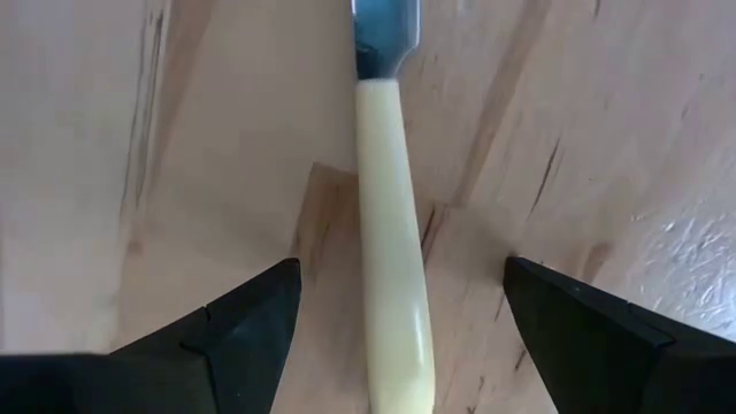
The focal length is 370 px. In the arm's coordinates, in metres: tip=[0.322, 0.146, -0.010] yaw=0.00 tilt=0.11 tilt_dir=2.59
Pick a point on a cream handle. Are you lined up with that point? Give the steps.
Cream handle: at (391, 286)
Spot straight below the gripper: (409, 271)
Gap right in the image ≈ -0.005 m
Gap up in the image ≈ 0.001 m
Image right, in the arm's axes = (cos(yaw), sin(yaw)) = (cos(0.00), sin(0.00)) = (1.000, 0.000)
Image up, in the arm's axes = (-sin(yaw), cos(yaw)) = (0.000, 1.000)
Move = gap right × image right + gap up × image up = -0.005 × (1.000, 0.000) + 0.001 × (0.000, 1.000) = (-0.005, 0.001) m
New position = tip + move = (0.322, 0.146) + (-0.005, 0.001) = (0.317, 0.147) m
Distance to move = √((-0.005)² + 0.001²) = 0.005 m
Lined up (within 0.02 m)? 0.005 < 0.02, so yes
